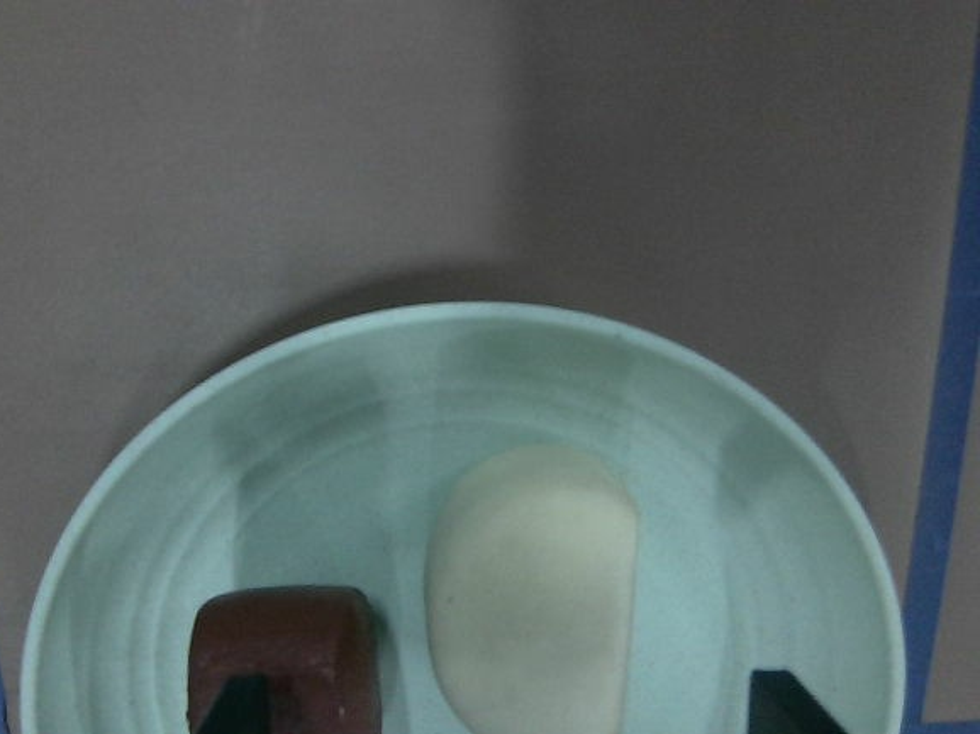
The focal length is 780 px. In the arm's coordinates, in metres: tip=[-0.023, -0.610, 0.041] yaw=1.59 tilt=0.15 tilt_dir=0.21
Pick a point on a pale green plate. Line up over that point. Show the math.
Pale green plate: at (304, 467)
Going straight down, the gripper lands at: (502, 691)
Error right in the image ≈ -0.043 m
Error up in the image ≈ 0.038 m
Image right, in the arm's axes = (cos(yaw), sin(yaw)) = (cos(1.59), sin(1.59)) = (-0.019, 1.000)
Image up, in the arm's axes = (-sin(yaw), cos(yaw)) = (-1.000, -0.019)
Move = error right × image right + error up × image up = -0.043 × (-0.019, 1.000) + 0.038 × (-1.000, -0.019) = (-0.037, -0.044) m
New position = tip + move = (-0.023, -0.610) + (-0.037, -0.044) = (-0.060, -0.654) m
Length of the move = √((-0.037)² + (-0.044)²) = 0.057 m
Lined up to begin with (within 0.02 m)? 0.057 ≥ 0.02, so no
